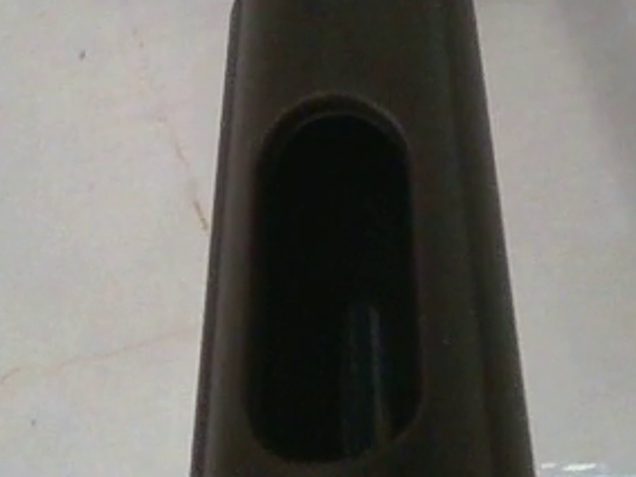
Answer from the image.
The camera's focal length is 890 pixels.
> Estimate the camera's range to the spot at pixel (625, 271). Measure in cm. Round it. Return JSON.
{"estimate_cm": 18}
> Estimate the camera's range to the spot at pixel (495, 345). Measure in cm. Round it. Return JSON.
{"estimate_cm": 6}
> Estimate the camera's range to the spot at pixel (506, 127). Measure in cm. Round it. Return JSON.
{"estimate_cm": 19}
> Estimate the camera's range to the spot at pixel (180, 73). Measure in cm. Round it. Return JSON.
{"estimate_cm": 22}
> Estimate the camera's range to the spot at pixel (612, 444). Measure in cm. Round it. Return JSON.
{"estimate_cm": 19}
> Estimate the camera's range to the spot at pixel (594, 435). Measure in cm. Round it. Return JSON.
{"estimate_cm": 19}
> Depth of the spot at pixel (592, 275) from the viewer in cm? Round it. Return JSON.
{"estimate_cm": 18}
